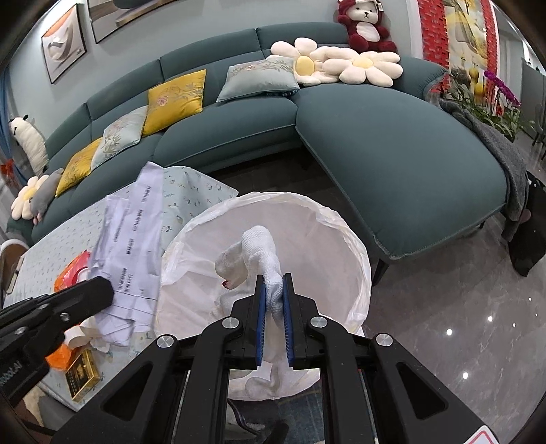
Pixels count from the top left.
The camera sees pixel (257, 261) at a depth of 12.5 cm.
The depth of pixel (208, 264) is 29.3 cm.
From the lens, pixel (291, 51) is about 99.6 cm away.
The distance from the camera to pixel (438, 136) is 44.4 cm.
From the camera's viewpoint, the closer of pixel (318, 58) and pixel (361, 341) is pixel (361, 341).
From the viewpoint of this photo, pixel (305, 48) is 100.3 cm away.
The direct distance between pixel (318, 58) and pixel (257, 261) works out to 146.8 cm.
